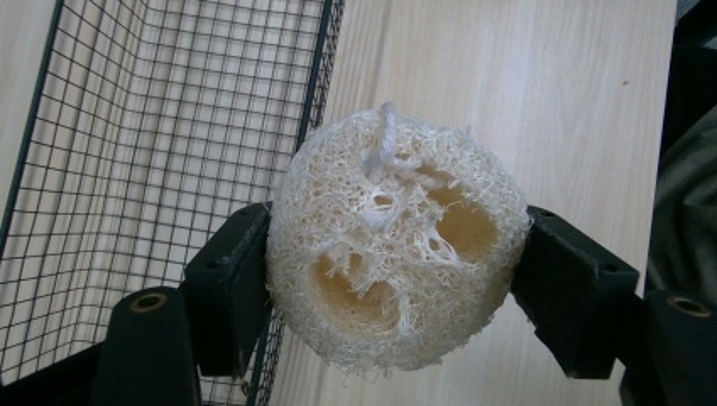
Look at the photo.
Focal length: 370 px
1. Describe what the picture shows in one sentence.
A black gripper holds a pale, fibrous loofah sponge above a light wooden surface, with a black wire basket beside it.
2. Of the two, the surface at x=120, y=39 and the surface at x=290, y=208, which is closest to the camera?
It looks like the surface at x=290, y=208 is nearer.
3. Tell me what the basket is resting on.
a light wooden surface
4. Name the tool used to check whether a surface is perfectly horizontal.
a spirit level
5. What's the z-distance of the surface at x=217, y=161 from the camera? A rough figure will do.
I'd estimate 27 cm.
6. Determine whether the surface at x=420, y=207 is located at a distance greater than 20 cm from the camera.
no
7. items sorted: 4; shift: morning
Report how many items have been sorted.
4 items have been sorted.
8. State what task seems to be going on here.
The gripper is holding a loofah sponge, perhaps to move it into or out of the wire basket.
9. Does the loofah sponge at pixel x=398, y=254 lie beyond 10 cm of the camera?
no
